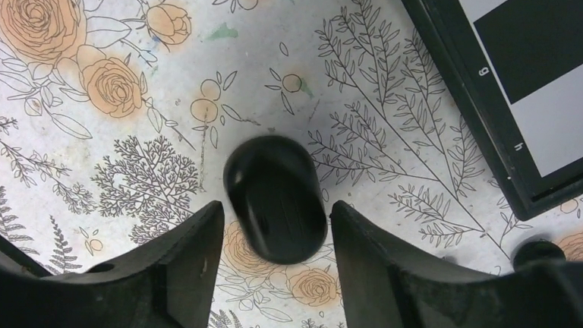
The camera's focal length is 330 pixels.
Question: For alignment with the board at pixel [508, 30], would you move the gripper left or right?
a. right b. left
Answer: a

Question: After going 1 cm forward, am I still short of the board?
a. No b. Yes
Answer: b

